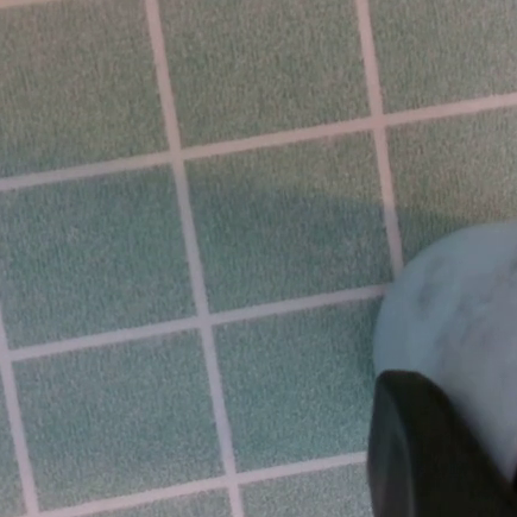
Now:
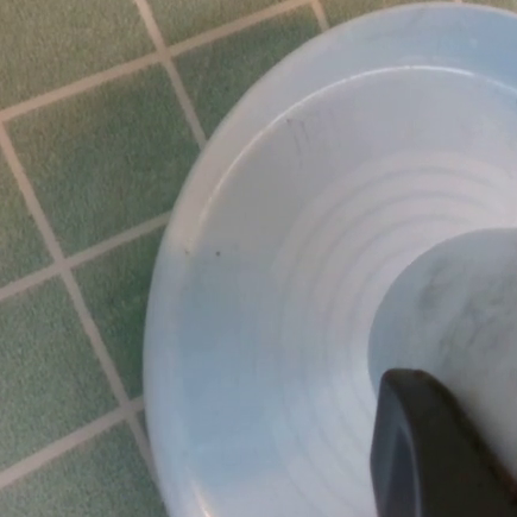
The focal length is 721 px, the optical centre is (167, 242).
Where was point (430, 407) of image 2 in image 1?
on the gripper
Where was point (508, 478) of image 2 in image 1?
on the gripper
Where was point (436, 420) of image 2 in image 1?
on the gripper
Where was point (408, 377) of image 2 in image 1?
on the gripper
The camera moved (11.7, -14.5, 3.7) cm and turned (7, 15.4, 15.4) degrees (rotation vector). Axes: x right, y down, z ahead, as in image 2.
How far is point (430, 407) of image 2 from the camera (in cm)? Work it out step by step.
In image 1: it moves with the camera, so can't triangulate
Depth ≈ 10.0 cm
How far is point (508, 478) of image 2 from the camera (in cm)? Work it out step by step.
In image 1: it moves with the camera, so can't triangulate
Depth ≈ 8.3 cm
